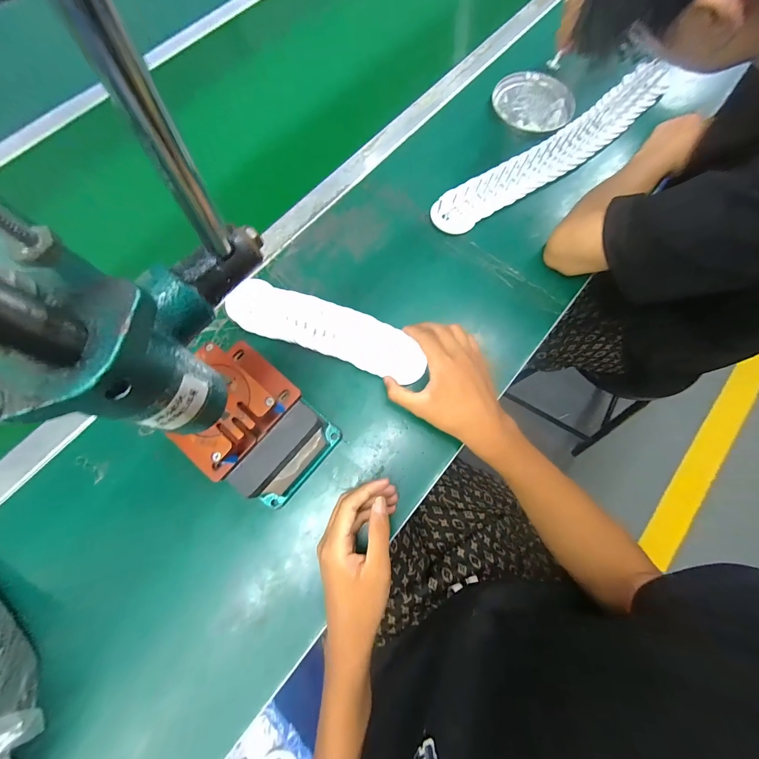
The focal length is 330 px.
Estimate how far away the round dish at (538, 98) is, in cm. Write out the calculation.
Edge pixels: (491, 101), (575, 101)
True size ≈ 13.5 cm
Size in the image = 575 - 491 = 84 px
Depth = focal length * true size / size in the image = 330 * 13.5 / 84 = 53.0 cm
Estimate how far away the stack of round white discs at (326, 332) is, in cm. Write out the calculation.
Edge pixels: (225, 297), (427, 366)
True size ≈ 26.0 cm
Size in the image = sqrt((427 - 225)^2 + (366 - 297)^2) = 213 px
Depth = focal length * true size / size in the image = 330 * 26.0 / 213 = 40.3 cm
